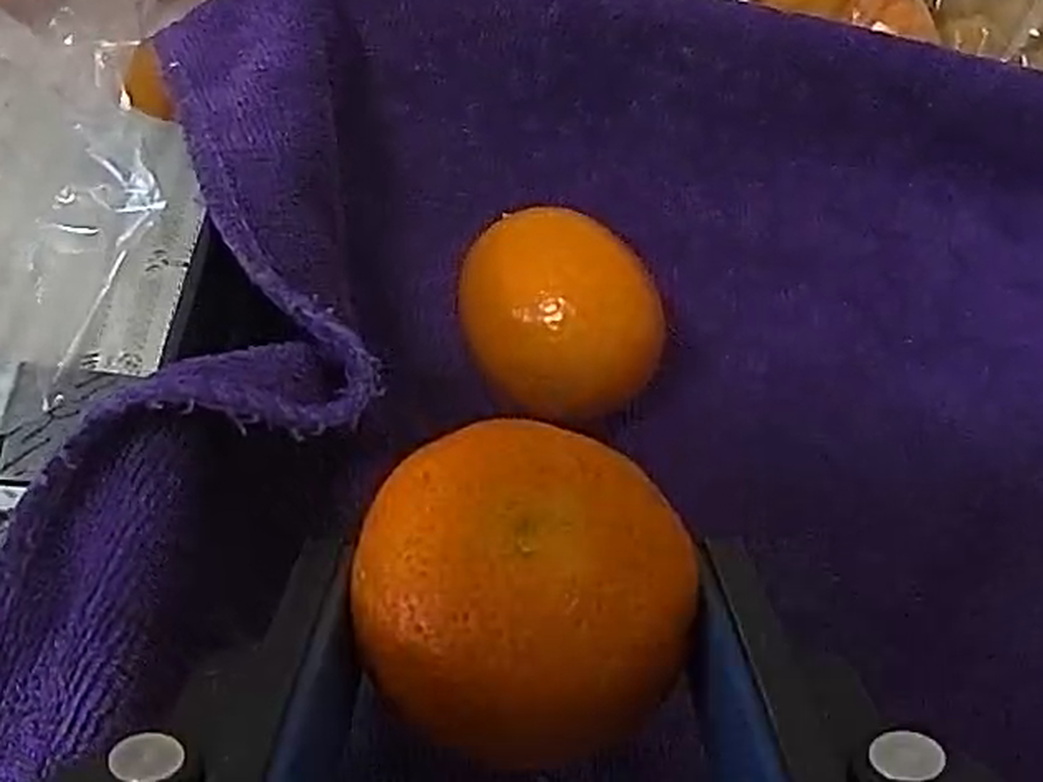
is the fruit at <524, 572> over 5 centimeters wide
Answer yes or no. No.
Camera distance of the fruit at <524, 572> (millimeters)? 99 millimeters.
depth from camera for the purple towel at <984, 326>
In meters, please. 0.202 meters.
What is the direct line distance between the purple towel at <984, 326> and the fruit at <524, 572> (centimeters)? 14.4 centimeters.
